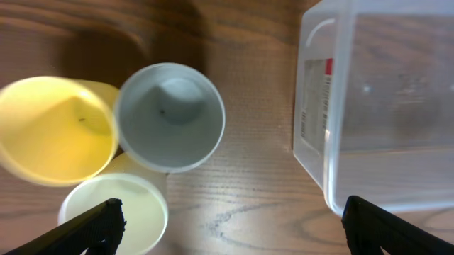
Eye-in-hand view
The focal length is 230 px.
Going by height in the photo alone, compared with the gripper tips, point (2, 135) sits higher.
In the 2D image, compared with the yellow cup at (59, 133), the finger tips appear lower.
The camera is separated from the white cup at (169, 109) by 24.2 centimetres.
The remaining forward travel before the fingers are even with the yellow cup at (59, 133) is 10.4 centimetres.
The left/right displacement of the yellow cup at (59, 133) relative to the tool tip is 14.7 centimetres left.
